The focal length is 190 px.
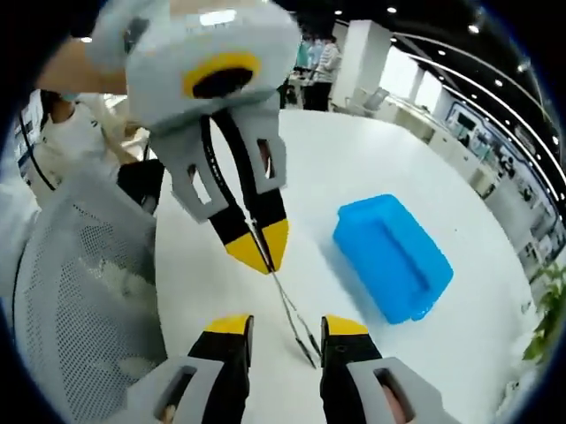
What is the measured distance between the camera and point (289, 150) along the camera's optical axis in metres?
0.405

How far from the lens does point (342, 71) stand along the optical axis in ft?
8.072

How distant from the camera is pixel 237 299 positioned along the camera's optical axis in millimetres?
188

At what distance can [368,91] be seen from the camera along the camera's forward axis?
96.60 inches

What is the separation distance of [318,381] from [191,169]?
0.703 ft

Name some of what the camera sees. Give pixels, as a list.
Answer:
- mesh chair (80, 291)

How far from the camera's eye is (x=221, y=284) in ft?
0.643

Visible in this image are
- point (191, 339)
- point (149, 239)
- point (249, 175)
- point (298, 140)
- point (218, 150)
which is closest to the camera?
point (249, 175)

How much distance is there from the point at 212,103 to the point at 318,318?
0.683 feet

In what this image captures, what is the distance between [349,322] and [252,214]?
0.090 meters

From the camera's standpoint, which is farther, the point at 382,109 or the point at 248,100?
the point at 382,109

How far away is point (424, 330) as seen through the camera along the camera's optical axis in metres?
0.172

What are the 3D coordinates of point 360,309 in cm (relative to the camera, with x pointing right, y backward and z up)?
(8.9, -19.4, -10.2)

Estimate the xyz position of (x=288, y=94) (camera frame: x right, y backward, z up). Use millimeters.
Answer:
(35, -1837, 1556)

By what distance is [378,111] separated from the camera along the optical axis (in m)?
2.224

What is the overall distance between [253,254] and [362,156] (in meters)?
0.433

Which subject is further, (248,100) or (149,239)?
(149,239)

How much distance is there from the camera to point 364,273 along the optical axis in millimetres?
209
